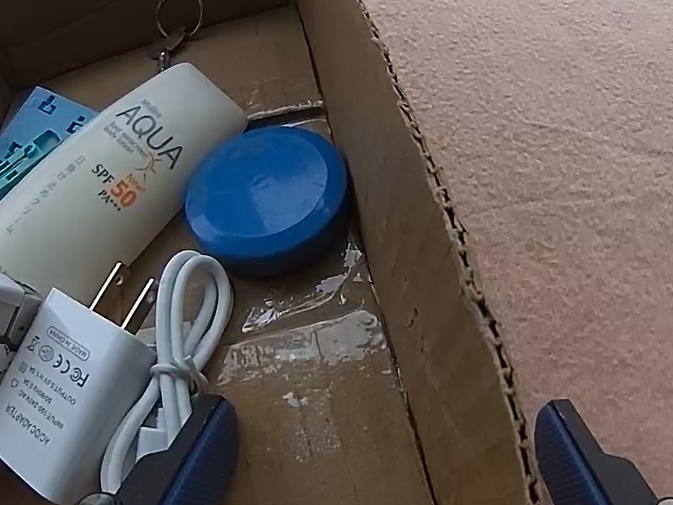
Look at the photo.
Prompt: Viewed upside down, would the white charger located at (66, 385) look higher in the photo than the sunscreen tube located at (107, 201)?
Response: yes

Prompt: Turn the image a quarter turn counterclockwise. Which of the white charger located at (66, 385) or the sunscreen tube located at (107, 201) would then be further right?
Response: the white charger

